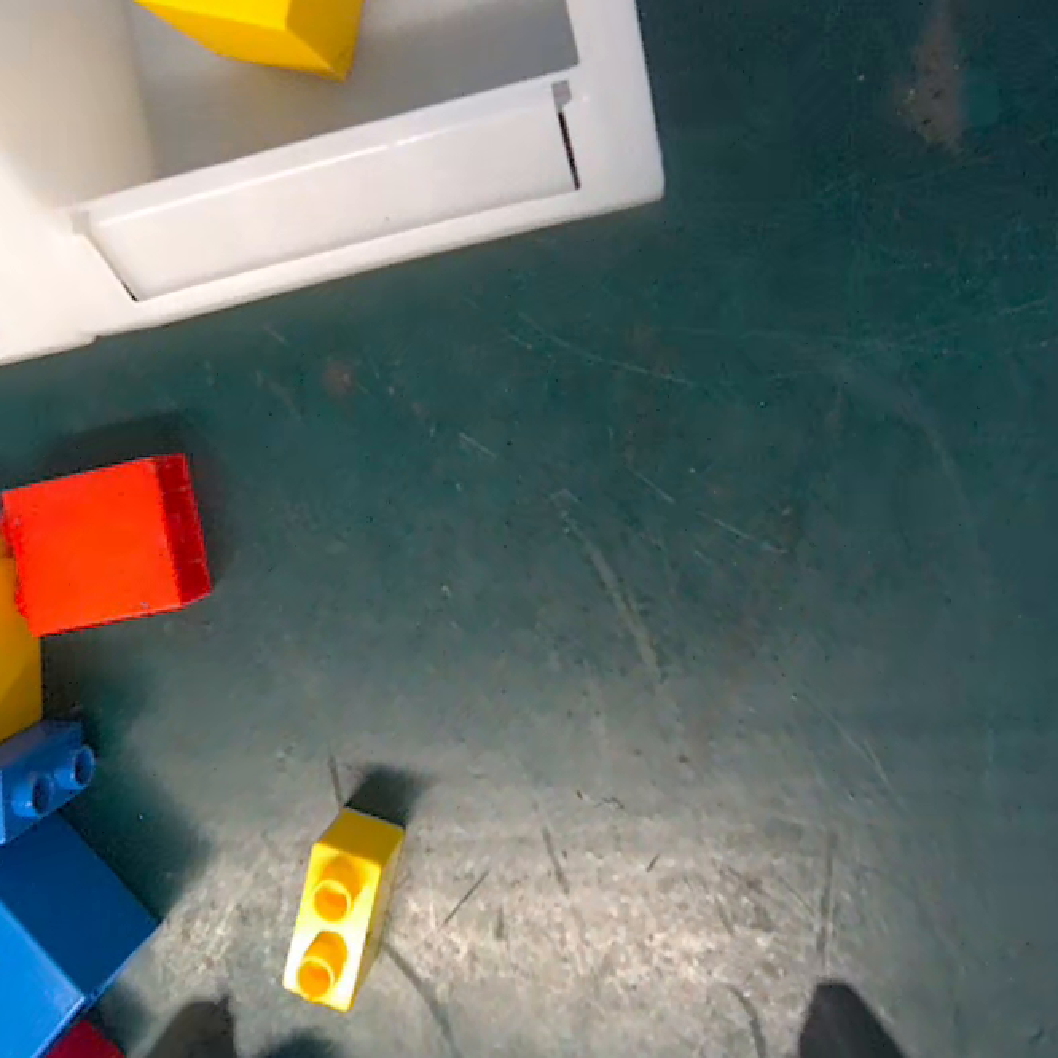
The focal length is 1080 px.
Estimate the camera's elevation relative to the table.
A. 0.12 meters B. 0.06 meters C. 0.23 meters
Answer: C. 0.23 meters
